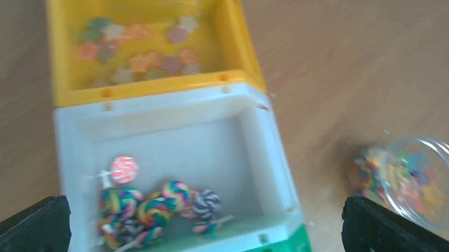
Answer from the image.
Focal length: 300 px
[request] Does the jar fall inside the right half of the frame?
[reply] yes
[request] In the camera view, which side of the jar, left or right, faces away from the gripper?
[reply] right
